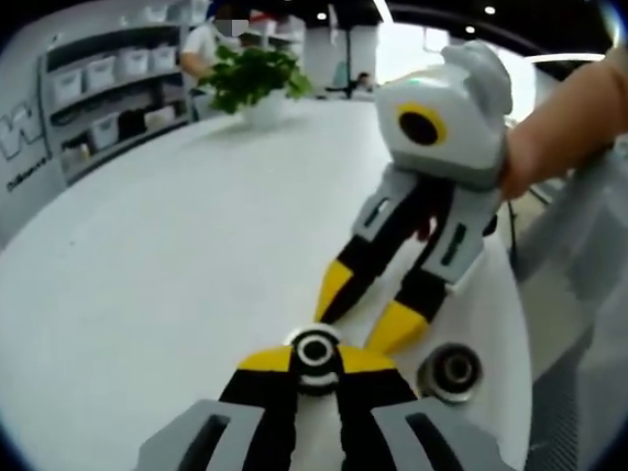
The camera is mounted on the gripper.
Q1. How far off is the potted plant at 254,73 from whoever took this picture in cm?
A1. 53.7 centimeters

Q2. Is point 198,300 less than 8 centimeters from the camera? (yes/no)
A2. No

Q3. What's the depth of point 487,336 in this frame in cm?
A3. 13.2 centimeters

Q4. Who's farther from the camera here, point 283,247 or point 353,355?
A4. Point 283,247

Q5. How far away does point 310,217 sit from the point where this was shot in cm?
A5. 26.1 centimeters

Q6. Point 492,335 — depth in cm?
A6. 13.2 centimeters

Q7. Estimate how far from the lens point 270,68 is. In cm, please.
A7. 53.4 centimeters

